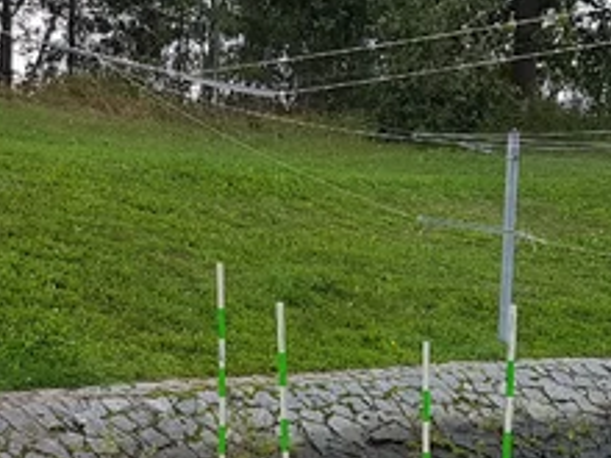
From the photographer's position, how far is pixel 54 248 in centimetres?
1417

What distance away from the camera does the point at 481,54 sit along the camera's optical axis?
1086 inches

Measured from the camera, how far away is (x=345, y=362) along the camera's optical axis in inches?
515

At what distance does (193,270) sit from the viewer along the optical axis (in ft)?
47.9

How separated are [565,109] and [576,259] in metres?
12.8

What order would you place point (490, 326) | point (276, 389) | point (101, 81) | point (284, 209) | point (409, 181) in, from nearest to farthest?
1. point (276, 389)
2. point (490, 326)
3. point (284, 209)
4. point (409, 181)
5. point (101, 81)

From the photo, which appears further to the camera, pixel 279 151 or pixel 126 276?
pixel 279 151

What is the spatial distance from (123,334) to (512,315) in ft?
14.7

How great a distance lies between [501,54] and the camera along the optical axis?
28491 millimetres

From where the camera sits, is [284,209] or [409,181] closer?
[284,209]

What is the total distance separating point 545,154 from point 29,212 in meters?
14.5

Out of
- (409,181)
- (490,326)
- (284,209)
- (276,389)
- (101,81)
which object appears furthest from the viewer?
(101,81)

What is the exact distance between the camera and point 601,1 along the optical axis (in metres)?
29.9

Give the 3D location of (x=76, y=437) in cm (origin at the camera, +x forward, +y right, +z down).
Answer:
(1037, -197, 181)

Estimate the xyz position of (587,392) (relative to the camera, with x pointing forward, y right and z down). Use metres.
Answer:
(13.00, 3.17, 1.83)

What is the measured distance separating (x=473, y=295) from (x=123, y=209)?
4.75m

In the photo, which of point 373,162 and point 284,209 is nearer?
point 284,209

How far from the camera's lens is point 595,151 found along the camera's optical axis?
89.0 feet

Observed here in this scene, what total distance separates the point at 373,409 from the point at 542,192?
1048 cm

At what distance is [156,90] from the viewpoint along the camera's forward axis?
2646 cm

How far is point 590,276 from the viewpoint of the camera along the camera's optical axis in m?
17.3

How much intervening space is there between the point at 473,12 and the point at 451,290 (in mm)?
12998

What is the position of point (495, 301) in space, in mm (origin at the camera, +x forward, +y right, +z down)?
(15607, 2540, 959)
